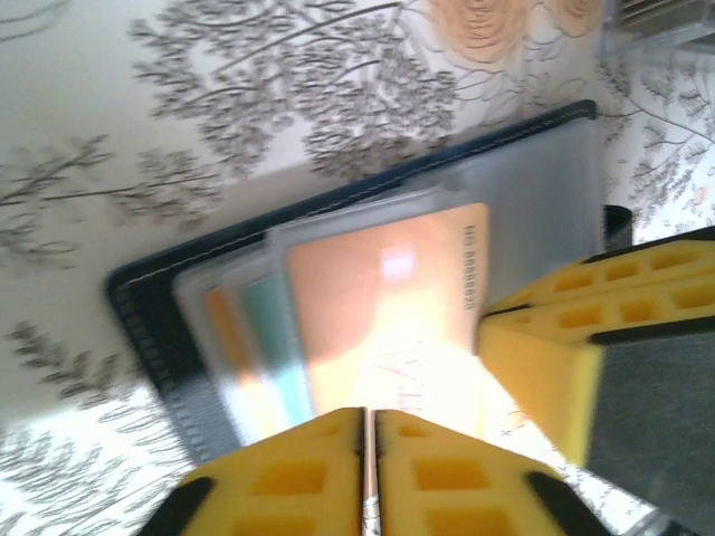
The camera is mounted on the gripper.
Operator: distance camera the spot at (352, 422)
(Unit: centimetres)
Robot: 8.2 centimetres.
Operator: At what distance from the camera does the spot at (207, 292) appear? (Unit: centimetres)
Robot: 9.7 centimetres.
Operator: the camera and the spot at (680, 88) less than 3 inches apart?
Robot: No.
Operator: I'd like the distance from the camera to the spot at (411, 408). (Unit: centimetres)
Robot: 12.8 centimetres.
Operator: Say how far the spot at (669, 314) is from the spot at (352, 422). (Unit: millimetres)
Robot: 71 millimetres.
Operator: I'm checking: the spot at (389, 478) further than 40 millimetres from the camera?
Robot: Yes.
